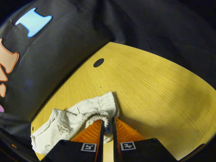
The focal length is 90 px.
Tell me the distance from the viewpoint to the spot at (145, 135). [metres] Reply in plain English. Somewhere near 0.110m.
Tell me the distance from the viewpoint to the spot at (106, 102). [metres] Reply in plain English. Somewhere near 0.181m.
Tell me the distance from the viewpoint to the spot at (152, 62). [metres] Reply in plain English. Somewhere near 0.198m.
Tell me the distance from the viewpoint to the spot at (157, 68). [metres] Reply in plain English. Somewhere near 0.180m.
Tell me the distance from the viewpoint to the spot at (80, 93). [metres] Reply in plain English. Somewhere near 0.273m.
